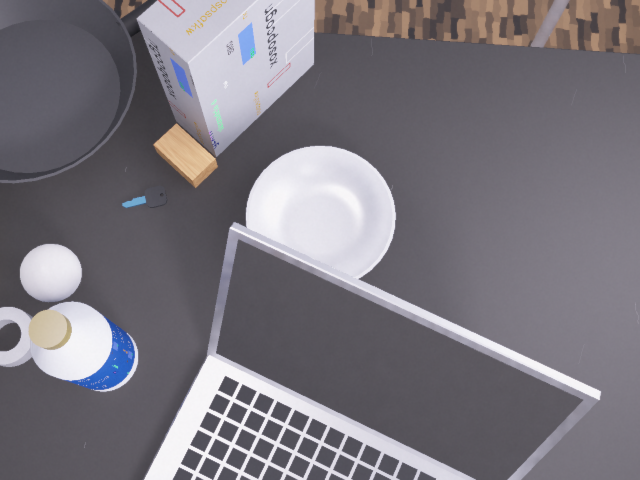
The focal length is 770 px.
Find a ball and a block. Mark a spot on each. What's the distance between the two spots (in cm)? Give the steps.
Ball: pixel (50, 273), depth ≈ 73.2 cm
Block: pixel (185, 155), depth ≈ 80.4 cm
Gap in the image plane ≈ 16.8 cm
Depth gap = 80.4 - 73.2 = 7.2 cm
Distance = sqrt(gap in the image plane^2 + depth gap^2) = sqrt(16.8^2 + 7.2^2) = 18.3 cm
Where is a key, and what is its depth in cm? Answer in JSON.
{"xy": [149, 198], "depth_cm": 81.0}
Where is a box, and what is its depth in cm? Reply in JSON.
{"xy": [227, 59], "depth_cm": 68.4}
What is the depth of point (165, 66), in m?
0.694
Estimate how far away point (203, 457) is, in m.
0.729
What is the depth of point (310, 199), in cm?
81.1
